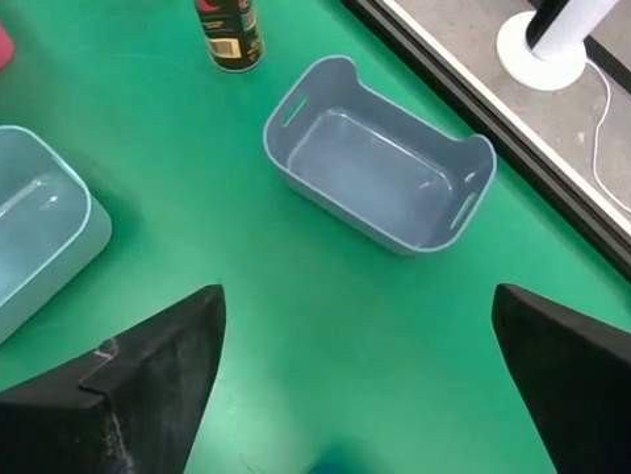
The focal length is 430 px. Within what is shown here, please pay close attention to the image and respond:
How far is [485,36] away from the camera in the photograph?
1406 millimetres

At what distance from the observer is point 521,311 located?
0.318 ft

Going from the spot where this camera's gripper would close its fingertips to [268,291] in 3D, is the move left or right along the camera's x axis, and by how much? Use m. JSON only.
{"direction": "left", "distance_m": 0.050}

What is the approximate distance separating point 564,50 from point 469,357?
4.466ft

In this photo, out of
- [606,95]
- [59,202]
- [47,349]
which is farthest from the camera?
[606,95]

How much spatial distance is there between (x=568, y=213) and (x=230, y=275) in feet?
0.927

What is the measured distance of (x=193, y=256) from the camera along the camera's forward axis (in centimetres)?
34.1

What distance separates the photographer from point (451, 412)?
12.34 inches

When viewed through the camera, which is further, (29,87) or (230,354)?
(29,87)

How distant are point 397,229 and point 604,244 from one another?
17.1 centimetres

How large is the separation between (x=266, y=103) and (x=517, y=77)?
1.265 meters

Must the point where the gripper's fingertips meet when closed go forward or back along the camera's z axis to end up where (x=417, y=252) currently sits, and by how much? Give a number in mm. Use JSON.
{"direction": "forward", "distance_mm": 181}

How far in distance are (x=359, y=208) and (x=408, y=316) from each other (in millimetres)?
94

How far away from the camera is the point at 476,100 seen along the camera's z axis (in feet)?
1.203

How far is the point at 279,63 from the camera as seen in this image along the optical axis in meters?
0.387

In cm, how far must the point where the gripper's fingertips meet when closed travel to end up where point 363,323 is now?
22.7

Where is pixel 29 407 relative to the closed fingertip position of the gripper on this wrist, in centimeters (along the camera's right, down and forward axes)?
(-4.4, 0.0, -6.4)

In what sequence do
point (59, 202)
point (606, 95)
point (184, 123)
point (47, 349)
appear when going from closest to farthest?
point (47, 349) < point (59, 202) < point (184, 123) < point (606, 95)

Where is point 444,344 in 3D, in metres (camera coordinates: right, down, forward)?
(0.100, 0.083, 0.326)

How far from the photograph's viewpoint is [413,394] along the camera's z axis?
31.7 centimetres

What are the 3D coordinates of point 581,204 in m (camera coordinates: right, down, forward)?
(0.222, -0.027, 0.346)

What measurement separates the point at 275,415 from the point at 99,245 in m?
0.180

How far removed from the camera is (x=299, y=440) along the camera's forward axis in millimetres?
307

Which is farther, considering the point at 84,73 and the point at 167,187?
the point at 84,73

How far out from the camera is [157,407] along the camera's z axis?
7.0 centimetres

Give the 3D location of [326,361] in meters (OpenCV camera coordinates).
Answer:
(0.009, 0.093, 0.322)

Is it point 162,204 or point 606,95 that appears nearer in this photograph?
point 162,204
